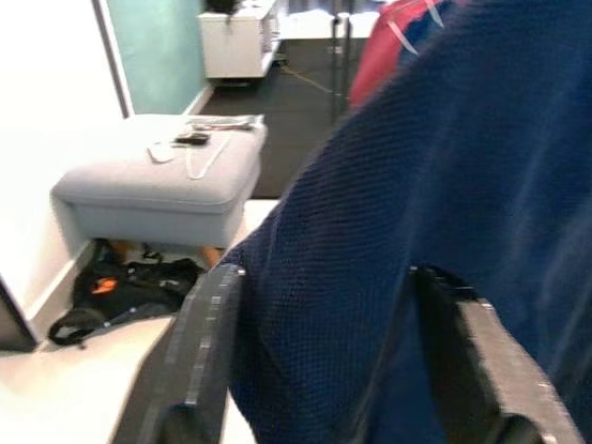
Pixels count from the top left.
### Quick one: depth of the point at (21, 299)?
The depth is 105.2 centimeters.

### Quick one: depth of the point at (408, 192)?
The depth is 8.5 centimeters.

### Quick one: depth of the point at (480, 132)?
The depth is 8.9 centimeters.

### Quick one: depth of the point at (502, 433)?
The depth is 6.6 centimeters.

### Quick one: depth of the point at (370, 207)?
The depth is 8.3 centimeters.

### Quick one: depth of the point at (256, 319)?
The depth is 9.5 centimeters.

